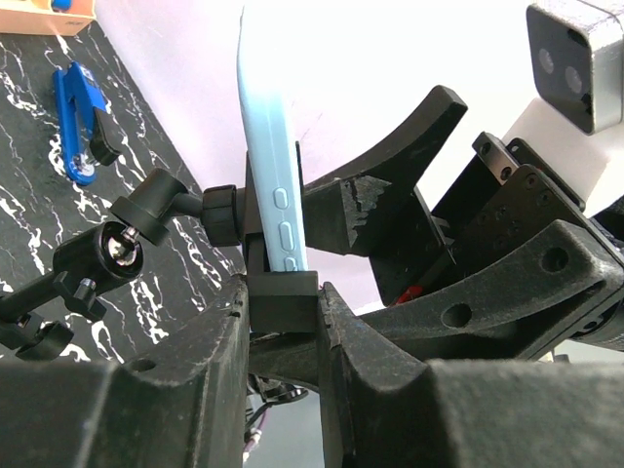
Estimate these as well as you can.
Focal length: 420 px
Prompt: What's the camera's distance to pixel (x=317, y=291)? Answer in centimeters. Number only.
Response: 13.0

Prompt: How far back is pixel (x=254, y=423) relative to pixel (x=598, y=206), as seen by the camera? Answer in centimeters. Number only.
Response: 41.3

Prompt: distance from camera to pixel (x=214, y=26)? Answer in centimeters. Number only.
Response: 63.1

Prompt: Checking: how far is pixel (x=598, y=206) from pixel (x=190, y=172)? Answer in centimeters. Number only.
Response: 62.8

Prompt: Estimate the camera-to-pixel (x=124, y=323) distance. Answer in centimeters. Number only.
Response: 44.0

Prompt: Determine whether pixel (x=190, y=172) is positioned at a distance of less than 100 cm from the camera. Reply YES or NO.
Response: YES.

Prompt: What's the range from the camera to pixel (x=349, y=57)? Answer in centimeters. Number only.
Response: 61.9

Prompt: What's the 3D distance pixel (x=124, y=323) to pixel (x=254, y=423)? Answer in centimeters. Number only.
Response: 24.1

